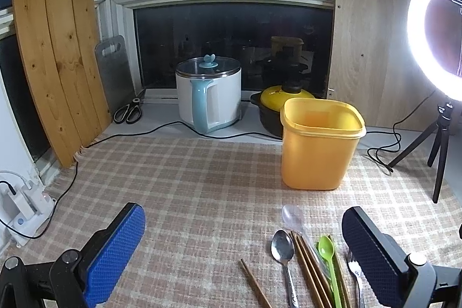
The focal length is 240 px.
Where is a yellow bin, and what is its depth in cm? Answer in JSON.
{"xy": [320, 146], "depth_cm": 37.0}
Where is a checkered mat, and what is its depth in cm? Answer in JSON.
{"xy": [202, 189], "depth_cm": 44.1}
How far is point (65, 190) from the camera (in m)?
0.406
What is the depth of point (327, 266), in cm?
30.2
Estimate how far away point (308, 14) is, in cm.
62.3
